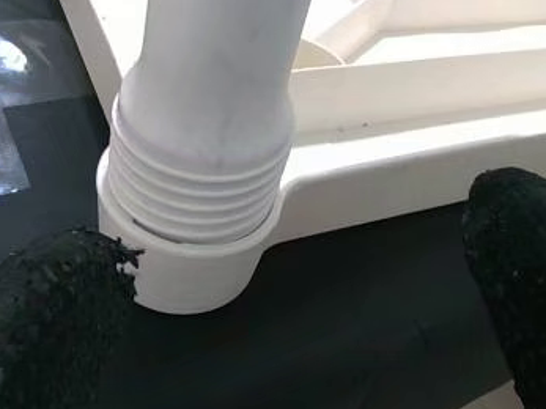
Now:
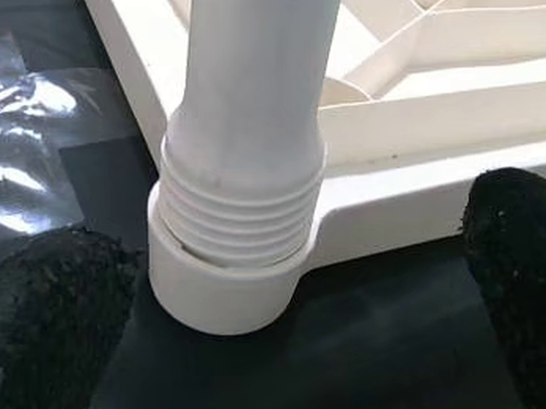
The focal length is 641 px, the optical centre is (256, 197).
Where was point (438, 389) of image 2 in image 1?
[402, 370]
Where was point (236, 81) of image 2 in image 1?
[195, 37]
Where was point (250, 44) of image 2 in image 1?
out of view
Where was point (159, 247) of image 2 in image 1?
[110, 222]
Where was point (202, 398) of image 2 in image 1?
[153, 383]
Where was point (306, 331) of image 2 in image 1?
[266, 310]
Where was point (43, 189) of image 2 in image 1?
out of view
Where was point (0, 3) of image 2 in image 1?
out of view
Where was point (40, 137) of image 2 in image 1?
out of view
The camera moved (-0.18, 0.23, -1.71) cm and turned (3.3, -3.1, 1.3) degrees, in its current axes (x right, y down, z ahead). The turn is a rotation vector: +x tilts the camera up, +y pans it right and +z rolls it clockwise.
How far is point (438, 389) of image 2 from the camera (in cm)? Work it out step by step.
Same point in image 1: (402, 370)
Lens distortion: small
Without the rotation = (402, 370) rotated by (-3.3, 3.1, -1.3) degrees = (446, 409)
Disparity in y = 409 - 389 = 20 px
Pixels from centre = 409 - 197 = 212 px
Depth = (focal length * move down - pixels from centre * move ahead) / disparity = (641 * 0.23 - 212 * (-1.71)) / 20 = (147.43 - (-362.52)) / 20 = 509.95 / 20 = 25.5 cm
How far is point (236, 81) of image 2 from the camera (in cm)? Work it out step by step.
Same point in image 1: (195, 37)
Lens distortion: small
Without the rotation = (195, 37) rotated by (-3.3, 3.1, -1.3) degrees = (227, 77)
Disparity in x = 227 - 236 = -9 px, too small to triangulate
Estimated depth ≈ 17.0 cm
